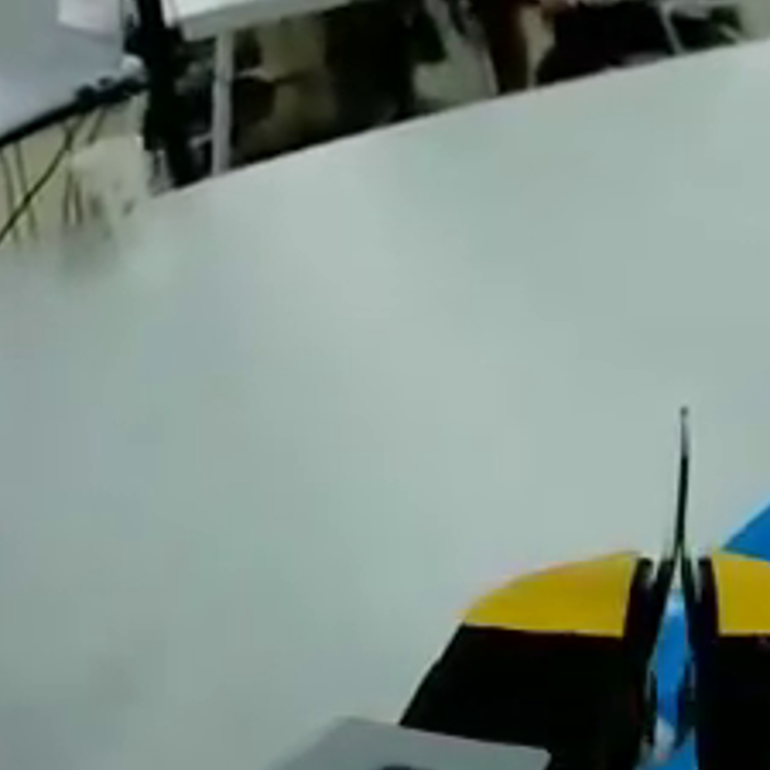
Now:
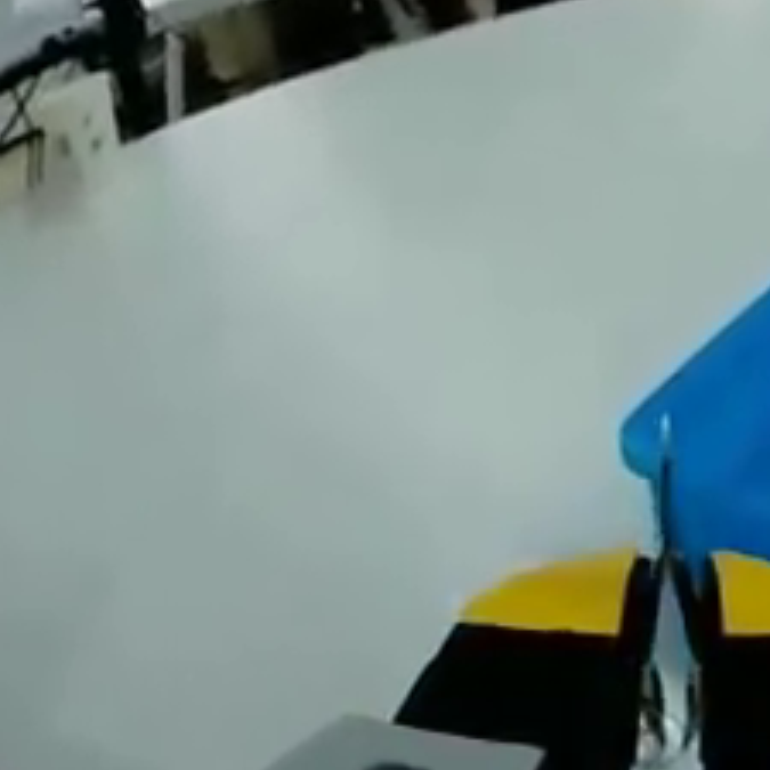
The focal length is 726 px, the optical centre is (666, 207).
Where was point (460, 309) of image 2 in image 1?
[454, 463]
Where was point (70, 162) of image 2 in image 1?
[103, 221]
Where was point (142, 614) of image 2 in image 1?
[158, 721]
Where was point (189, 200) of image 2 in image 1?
[217, 275]
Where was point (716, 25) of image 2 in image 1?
[752, 122]
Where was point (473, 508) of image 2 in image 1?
hidden
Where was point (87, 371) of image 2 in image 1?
[109, 468]
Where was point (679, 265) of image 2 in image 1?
[665, 438]
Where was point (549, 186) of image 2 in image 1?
[556, 324]
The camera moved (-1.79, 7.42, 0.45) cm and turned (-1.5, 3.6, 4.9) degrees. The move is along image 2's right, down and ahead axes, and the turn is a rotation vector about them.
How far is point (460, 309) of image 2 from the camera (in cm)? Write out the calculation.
Match in image 1: (454, 463)
Lens distortion: too large to triangulate
Depth by eye ≈ 30.0 cm
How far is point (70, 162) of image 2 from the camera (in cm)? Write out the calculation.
Match in image 1: (103, 221)
Lens distortion: too large to triangulate
Depth by eye ≈ 42.0 cm
